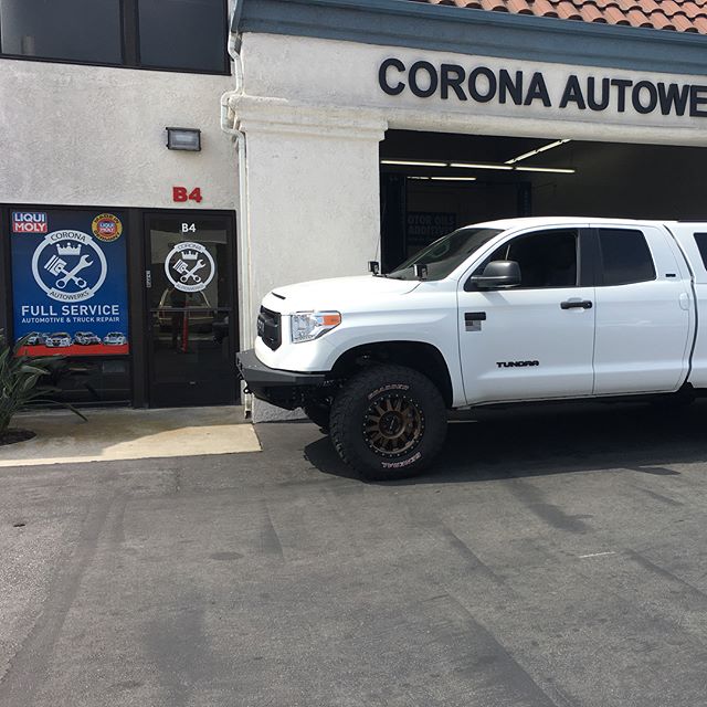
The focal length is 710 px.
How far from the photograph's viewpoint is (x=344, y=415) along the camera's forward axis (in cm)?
550

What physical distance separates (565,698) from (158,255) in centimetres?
722

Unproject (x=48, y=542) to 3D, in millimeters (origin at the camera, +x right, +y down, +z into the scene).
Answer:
(-1927, 1195, 4504)

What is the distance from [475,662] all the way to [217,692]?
3.61ft

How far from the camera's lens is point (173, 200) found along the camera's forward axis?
8656 mm

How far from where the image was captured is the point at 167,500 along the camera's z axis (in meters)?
5.32

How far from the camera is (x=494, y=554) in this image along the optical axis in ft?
14.0

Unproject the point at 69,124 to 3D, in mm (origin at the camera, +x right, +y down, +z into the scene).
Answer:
(-3312, -2669, 8312)

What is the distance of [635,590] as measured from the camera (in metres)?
3.75

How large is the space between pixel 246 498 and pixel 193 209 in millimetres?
4580

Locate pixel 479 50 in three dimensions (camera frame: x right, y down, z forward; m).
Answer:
(1.46, -3.49, 8.22)

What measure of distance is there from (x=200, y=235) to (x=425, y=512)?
17.0 ft

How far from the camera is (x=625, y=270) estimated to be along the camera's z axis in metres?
6.23

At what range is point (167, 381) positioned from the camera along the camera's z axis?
8.85 meters

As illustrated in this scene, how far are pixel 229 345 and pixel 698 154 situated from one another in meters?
8.38

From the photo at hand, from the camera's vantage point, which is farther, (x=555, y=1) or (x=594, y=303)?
(x=555, y=1)

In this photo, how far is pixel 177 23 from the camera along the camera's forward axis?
8625 mm

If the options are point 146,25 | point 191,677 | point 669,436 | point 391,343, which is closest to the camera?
point 191,677

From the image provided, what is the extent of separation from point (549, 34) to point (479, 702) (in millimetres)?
7816

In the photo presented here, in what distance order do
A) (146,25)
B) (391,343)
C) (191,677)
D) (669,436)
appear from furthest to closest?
(146,25) > (669,436) > (391,343) > (191,677)

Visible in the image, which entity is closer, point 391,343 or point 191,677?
point 191,677

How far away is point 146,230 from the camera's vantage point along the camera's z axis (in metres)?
8.68

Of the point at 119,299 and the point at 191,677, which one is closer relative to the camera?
the point at 191,677
